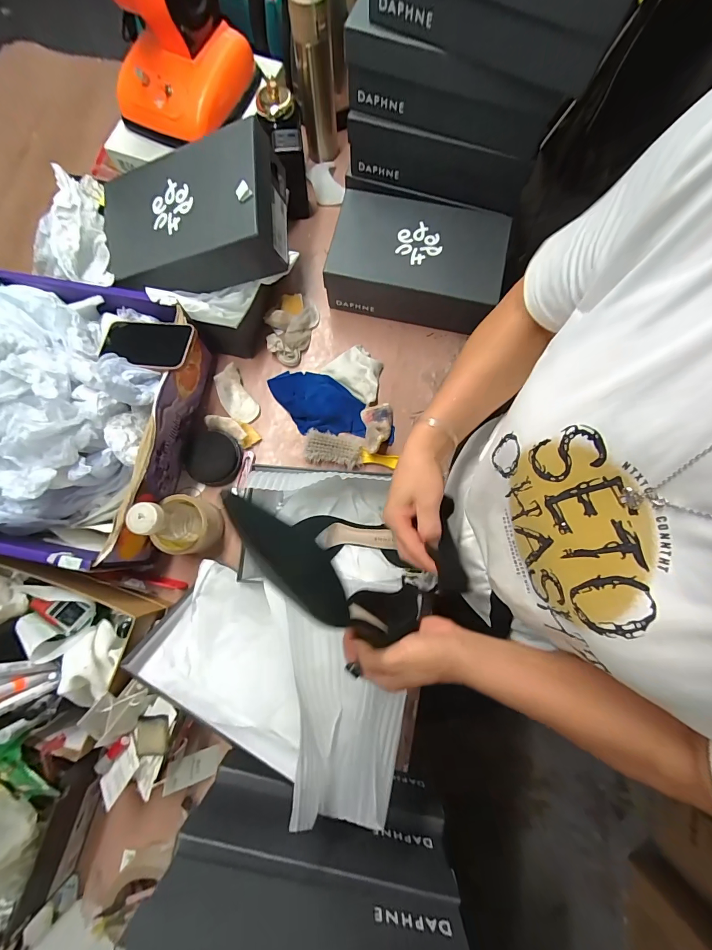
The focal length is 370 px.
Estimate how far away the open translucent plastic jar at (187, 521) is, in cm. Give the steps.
Edge pixels: (150, 535), (223, 535)
Actual size ≈ 11.9 cm
Size in pixels = 223 − 150 = 73 px
Depth = focal length × actual size / size in pixels = 370 × 11.9 / 73 = 60.3 cm
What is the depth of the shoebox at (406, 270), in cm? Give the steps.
Edge pixels: (329, 245), (502, 279)
Actual size ≈ 32.4 cm
Size in pixels = √((502 − 329)² + (279 − 245)²) = 176 px
Depth = focal length × actual size / size in pixels = 370 × 32.4 / 176 = 68.1 cm
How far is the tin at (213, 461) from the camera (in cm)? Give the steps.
Edge pixels: (213, 429), (213, 487)
Actual size ≈ 10.1 cm
Size in pixels = 487 − 429 = 58 px
Depth = focal length × actual size / size in pixels = 370 × 10.1 / 58 = 64.4 cm
